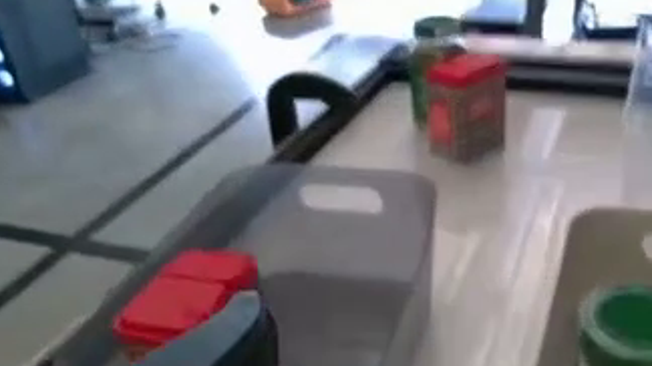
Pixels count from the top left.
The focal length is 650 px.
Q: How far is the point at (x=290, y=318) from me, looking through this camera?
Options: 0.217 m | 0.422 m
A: 0.422 m
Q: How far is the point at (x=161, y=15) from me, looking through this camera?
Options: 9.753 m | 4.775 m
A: 4.775 m
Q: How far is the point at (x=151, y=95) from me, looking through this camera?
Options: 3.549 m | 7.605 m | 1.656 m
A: 3.549 m
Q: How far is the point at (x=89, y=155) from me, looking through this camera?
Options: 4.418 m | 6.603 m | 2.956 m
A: 2.956 m
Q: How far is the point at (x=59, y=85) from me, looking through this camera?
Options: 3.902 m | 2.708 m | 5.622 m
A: 3.902 m
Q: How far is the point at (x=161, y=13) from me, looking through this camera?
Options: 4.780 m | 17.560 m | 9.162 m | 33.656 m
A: 4.780 m
